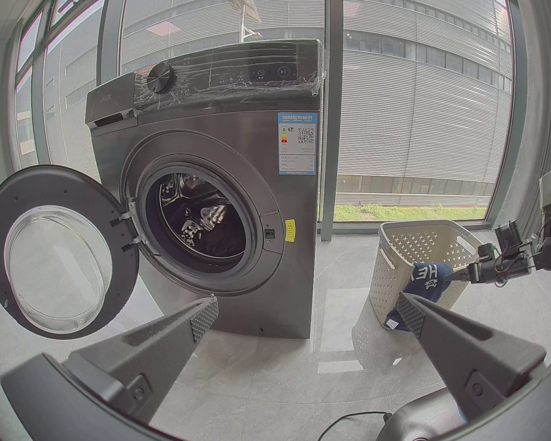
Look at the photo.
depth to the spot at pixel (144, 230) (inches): 19.6
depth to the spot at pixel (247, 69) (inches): 10.2
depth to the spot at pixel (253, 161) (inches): 13.5
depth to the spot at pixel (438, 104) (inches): 29.4
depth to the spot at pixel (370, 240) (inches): 44.1
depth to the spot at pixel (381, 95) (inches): 31.7
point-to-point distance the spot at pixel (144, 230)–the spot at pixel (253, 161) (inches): 15.4
